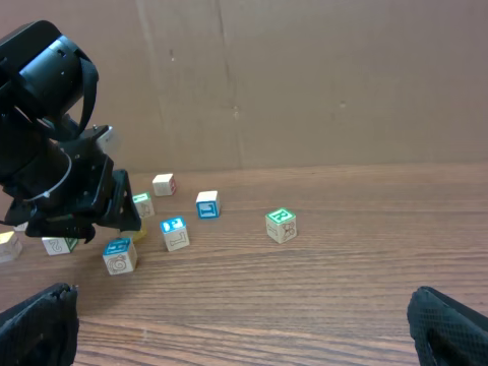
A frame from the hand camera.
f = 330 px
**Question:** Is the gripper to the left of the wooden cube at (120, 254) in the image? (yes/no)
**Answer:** No

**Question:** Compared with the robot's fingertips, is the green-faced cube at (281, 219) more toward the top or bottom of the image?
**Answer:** Top

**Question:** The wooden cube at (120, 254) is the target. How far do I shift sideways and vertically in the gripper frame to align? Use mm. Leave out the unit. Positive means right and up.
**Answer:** [-159, -171]

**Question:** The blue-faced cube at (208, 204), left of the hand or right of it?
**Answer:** left

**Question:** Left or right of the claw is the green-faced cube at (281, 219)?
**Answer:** right

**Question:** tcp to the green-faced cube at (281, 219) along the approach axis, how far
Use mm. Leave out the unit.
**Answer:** 288

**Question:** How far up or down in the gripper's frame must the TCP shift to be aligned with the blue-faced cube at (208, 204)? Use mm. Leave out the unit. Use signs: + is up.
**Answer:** -163

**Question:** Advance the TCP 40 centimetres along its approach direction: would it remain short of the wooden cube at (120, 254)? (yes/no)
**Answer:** No

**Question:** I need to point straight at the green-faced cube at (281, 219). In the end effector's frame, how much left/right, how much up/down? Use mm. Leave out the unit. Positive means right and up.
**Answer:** [34, -145]

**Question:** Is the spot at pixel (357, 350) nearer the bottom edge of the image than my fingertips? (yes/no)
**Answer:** Yes

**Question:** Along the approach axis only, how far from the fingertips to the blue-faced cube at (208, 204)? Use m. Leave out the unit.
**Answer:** 0.358

